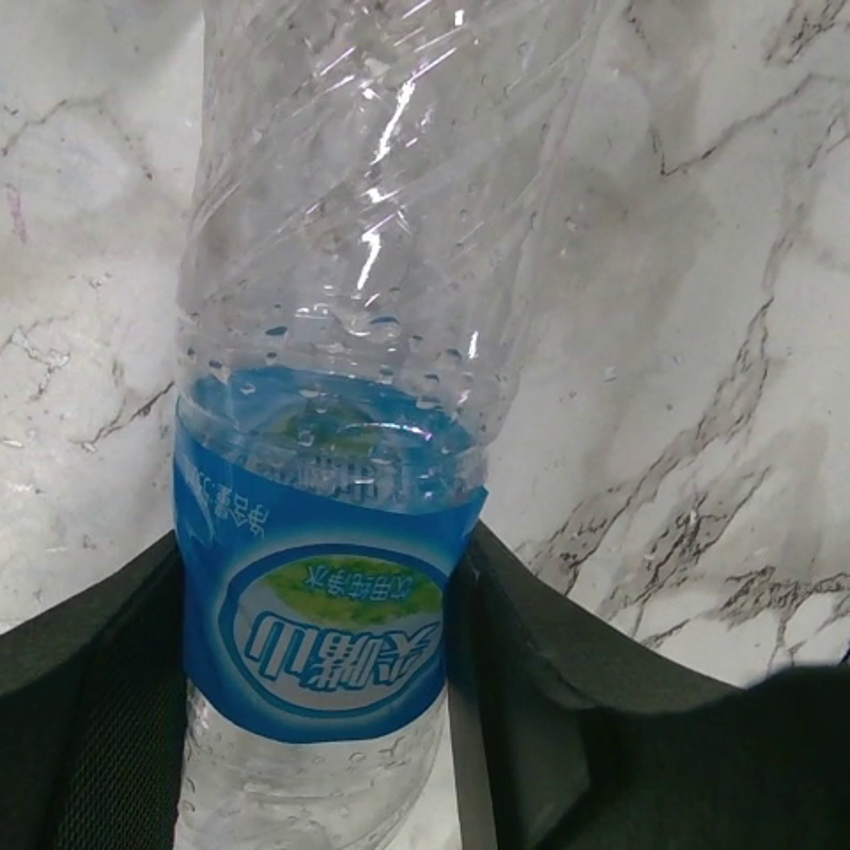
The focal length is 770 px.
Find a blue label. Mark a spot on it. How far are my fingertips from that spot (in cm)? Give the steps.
Where the fingertips would meet: at (325, 530), depth ≈ 14.9 cm
Blue label: at (316, 574), depth ≈ 11.0 cm
Ahead = object depth - fingertip depth = 11.0 - 14.9 = -3.9 cm
Right of the fingertips ≈ 0.1 cm
Down from the fingertips ≈ 0.1 cm
Total distance = sqrt(ahead^2 + right^2 + down^2) = sqrt((-3.9)^2 + 0.1^2 + 0.1^2) = 3.9 cm
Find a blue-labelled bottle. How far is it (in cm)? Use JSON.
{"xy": [390, 105], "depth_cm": 15.5}
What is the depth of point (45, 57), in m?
0.145
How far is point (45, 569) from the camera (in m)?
0.172
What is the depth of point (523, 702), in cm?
7.2
